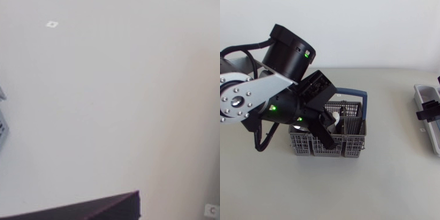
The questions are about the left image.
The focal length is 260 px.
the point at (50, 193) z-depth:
26.7 centimeters.
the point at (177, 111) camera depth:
33.5 centimeters.
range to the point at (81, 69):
37.2 centimeters.
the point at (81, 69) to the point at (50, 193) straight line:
17.9 centimeters.
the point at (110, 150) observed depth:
29.9 centimeters.
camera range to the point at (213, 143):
30.7 centimeters.
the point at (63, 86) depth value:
35.2 centimeters.
